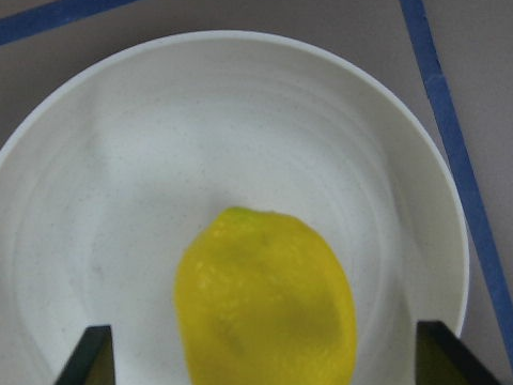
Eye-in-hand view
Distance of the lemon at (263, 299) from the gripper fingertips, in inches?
0.4

